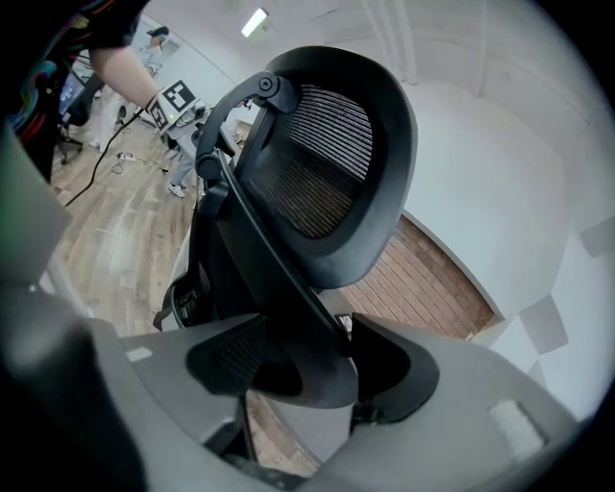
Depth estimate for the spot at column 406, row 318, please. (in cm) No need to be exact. ~72 centimetres
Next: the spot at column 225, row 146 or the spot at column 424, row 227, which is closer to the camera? the spot at column 225, row 146
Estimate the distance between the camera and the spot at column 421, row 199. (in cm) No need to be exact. ~72 centimetres
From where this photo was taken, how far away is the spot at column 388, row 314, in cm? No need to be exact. ~78 centimetres
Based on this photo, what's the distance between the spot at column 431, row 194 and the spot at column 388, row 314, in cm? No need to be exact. ~77 centimetres
